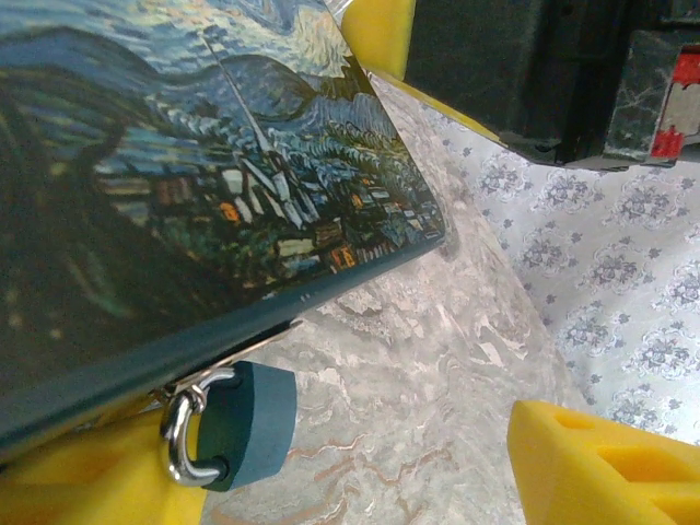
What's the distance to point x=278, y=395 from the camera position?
About 8.9 cm.
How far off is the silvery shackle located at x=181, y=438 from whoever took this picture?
About 7.1 cm.
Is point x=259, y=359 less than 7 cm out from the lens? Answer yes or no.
No.
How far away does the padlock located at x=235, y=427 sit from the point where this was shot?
About 8.3 cm.
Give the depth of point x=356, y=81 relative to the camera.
About 11.4 cm.
